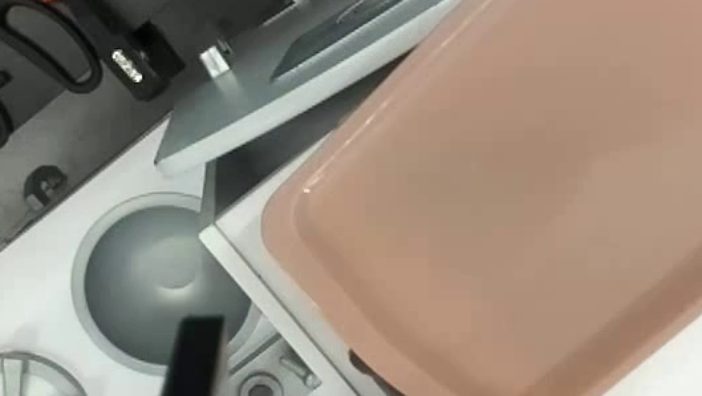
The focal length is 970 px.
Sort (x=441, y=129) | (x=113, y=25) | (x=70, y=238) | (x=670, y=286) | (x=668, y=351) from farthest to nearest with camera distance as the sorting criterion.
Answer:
(x=70, y=238)
(x=113, y=25)
(x=668, y=351)
(x=670, y=286)
(x=441, y=129)

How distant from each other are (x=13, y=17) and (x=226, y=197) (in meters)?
0.168

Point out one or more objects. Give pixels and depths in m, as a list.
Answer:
- tray (601, 128): 0.363 m

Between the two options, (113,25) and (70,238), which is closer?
(113,25)

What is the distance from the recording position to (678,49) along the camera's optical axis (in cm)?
35.7

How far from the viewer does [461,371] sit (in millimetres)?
381

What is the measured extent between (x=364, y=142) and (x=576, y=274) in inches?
3.89

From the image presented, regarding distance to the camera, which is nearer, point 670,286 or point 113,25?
point 670,286

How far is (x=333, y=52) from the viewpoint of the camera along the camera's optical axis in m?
0.391

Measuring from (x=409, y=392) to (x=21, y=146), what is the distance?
962 mm

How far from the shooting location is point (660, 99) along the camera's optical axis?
0.362 meters

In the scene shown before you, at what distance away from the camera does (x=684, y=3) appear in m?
0.352

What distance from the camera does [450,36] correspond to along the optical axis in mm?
342

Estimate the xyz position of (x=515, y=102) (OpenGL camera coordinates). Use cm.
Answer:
(5.9, 3.4, -35.8)

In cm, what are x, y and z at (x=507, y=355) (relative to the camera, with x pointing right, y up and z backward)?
(6.2, -6.2, -38.3)

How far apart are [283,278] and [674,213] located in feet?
0.541

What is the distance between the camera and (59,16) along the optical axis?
511 millimetres

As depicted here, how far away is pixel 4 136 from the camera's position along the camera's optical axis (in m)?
0.523
